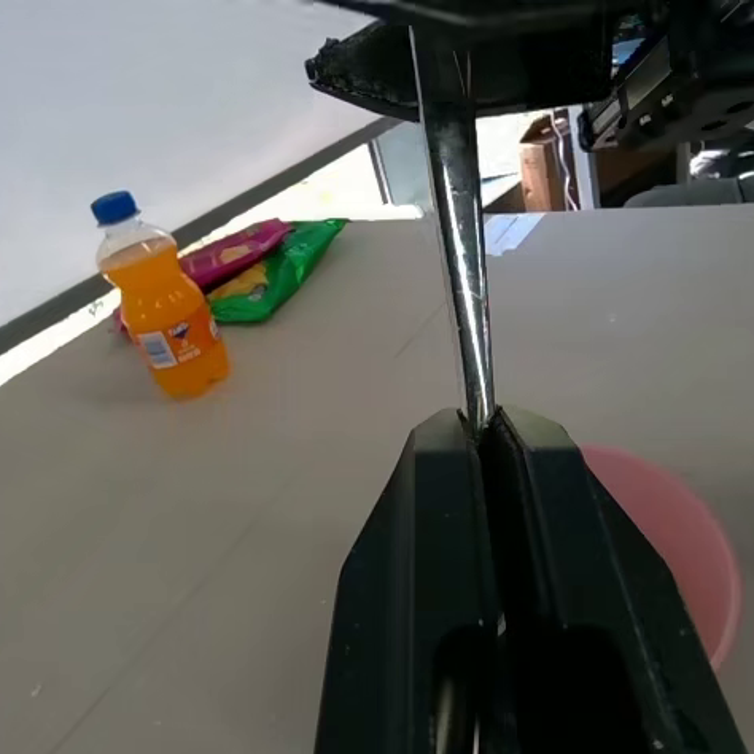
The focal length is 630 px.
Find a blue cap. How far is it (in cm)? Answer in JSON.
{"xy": [113, 207], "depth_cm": 43.8}
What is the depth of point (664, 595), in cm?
6.1
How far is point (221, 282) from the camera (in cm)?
63.2
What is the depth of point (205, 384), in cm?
50.3
